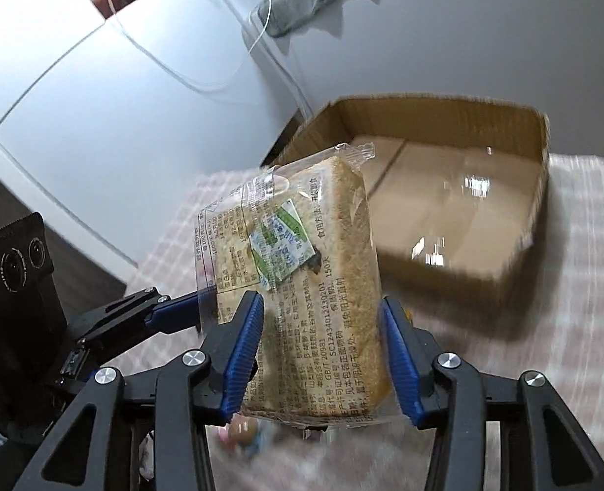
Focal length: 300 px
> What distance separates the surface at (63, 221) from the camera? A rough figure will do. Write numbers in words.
forty-one centimetres
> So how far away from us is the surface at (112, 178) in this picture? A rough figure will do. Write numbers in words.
forty-eight centimetres
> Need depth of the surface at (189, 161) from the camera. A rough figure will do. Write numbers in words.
sixty centimetres
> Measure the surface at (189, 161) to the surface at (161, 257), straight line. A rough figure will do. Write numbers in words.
twenty-three centimetres
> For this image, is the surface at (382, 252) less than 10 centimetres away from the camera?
no
